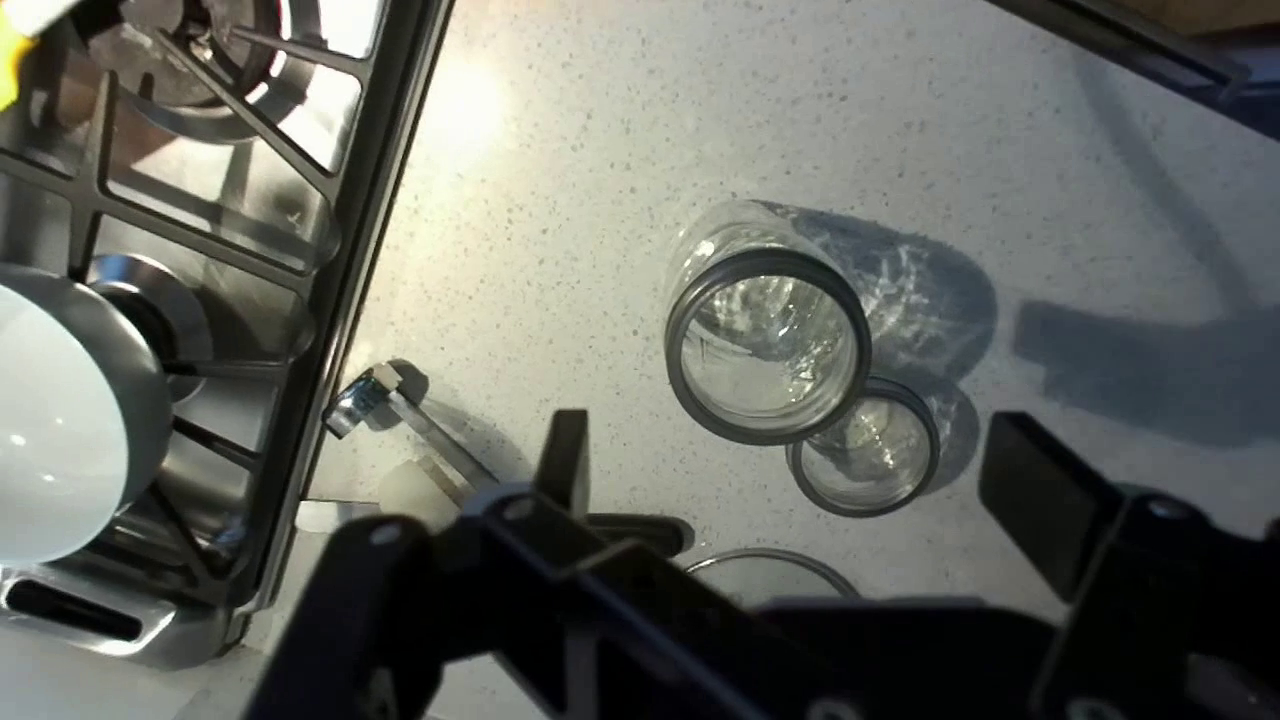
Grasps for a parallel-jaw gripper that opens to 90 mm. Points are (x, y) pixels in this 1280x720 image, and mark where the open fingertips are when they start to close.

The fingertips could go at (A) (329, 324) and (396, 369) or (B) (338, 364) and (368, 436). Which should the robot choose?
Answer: B

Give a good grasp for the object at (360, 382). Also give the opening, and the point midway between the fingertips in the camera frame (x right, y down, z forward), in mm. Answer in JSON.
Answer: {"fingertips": [[342, 369], [392, 413]], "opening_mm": 43, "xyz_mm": [-184, 19, 487]}

